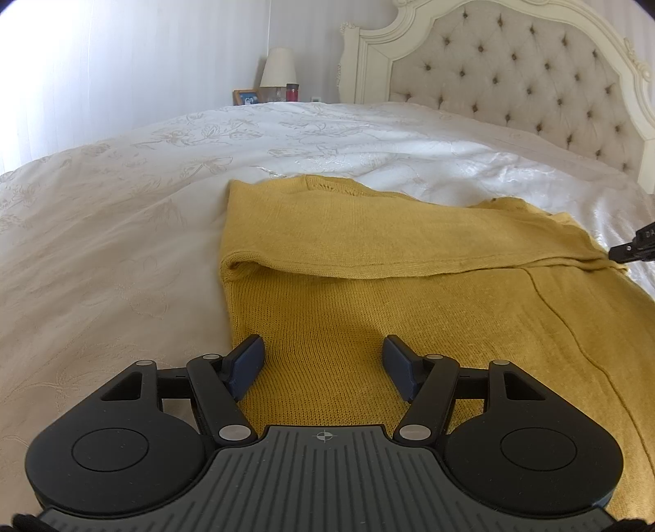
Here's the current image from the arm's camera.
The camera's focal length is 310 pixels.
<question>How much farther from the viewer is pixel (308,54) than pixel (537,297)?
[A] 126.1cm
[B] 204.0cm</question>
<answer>A</answer>
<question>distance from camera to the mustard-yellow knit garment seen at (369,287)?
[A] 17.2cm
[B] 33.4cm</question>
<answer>A</answer>
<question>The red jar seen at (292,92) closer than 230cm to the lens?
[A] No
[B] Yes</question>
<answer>B</answer>
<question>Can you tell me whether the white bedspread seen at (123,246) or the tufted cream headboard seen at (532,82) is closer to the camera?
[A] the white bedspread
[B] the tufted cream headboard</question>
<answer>A</answer>
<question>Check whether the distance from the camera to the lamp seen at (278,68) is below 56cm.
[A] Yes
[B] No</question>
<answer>B</answer>
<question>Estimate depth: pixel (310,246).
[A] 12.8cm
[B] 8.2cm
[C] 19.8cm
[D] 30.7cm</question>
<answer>C</answer>
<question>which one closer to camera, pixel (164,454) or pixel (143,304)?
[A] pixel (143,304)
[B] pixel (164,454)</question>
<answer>B</answer>
